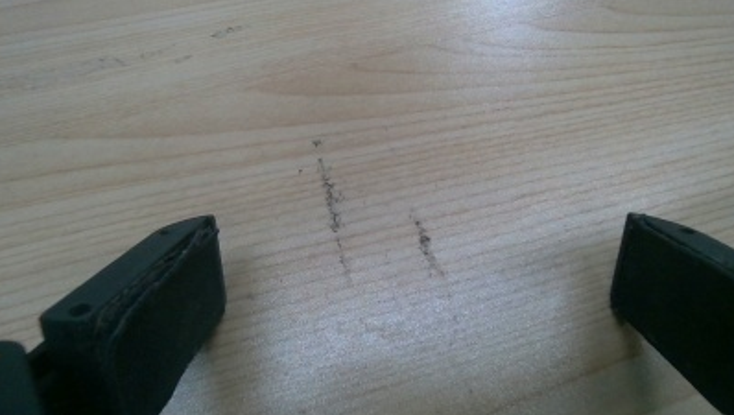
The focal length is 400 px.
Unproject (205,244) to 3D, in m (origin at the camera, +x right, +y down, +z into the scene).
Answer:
(-0.032, 0.007, 0.080)

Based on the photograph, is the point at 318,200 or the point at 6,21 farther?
the point at 6,21

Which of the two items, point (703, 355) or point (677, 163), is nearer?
point (703, 355)

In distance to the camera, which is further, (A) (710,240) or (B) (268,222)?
(B) (268,222)

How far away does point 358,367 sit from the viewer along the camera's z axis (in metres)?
0.09

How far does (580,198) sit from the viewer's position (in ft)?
0.36

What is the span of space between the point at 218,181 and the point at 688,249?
0.11 meters

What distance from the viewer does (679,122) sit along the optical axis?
4.75 inches

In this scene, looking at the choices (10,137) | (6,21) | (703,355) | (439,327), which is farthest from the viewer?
(6,21)

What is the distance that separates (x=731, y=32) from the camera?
0.447 ft

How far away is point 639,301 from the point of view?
74 mm

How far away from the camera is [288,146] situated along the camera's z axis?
11.9cm

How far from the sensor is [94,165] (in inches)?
4.62

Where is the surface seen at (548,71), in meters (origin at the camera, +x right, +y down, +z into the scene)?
(0.060, -0.045, 0.130)

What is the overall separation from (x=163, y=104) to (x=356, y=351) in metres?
0.10

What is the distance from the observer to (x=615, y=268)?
92 millimetres

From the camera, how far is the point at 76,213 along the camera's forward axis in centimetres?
11.1

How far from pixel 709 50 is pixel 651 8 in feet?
0.08

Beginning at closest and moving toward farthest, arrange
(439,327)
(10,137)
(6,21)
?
(439,327), (10,137), (6,21)

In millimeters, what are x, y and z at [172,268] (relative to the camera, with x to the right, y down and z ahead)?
(-34, 11, 70)

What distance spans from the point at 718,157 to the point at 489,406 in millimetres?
100

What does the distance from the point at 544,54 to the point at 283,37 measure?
0.09 metres
